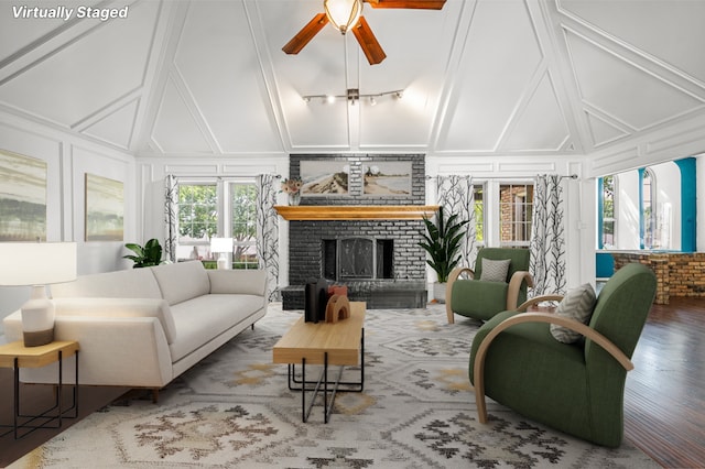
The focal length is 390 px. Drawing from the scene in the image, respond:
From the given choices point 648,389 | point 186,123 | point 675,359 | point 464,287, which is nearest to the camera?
point 648,389

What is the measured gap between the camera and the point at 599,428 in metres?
1.84

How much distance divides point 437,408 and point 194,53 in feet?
16.1

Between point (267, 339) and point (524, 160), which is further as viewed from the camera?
point (524, 160)

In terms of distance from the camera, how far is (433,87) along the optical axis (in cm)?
536

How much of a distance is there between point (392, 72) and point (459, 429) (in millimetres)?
4454

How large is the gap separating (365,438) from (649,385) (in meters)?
2.07

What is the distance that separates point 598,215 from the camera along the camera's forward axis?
9039 mm

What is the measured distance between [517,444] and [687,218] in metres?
8.15

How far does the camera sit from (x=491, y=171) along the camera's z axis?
6.59m

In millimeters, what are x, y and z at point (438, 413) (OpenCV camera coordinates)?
(492, 1018, 2242)

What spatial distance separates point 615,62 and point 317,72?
352cm

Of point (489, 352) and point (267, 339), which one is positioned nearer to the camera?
point (489, 352)

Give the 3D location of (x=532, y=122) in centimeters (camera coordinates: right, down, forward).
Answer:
(271, -168, 593)

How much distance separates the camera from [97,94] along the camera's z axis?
4738 millimetres

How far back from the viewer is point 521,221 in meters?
6.80

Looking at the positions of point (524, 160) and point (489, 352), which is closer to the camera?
point (489, 352)

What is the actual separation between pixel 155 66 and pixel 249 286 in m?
3.20

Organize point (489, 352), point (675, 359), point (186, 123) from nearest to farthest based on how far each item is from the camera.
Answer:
1. point (489, 352)
2. point (675, 359)
3. point (186, 123)

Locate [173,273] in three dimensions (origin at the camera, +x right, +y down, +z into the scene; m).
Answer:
(-1.71, 0.37, 3.76)

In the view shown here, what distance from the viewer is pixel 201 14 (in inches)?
178

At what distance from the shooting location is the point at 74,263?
7.39 ft

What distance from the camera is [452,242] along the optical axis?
19.6ft
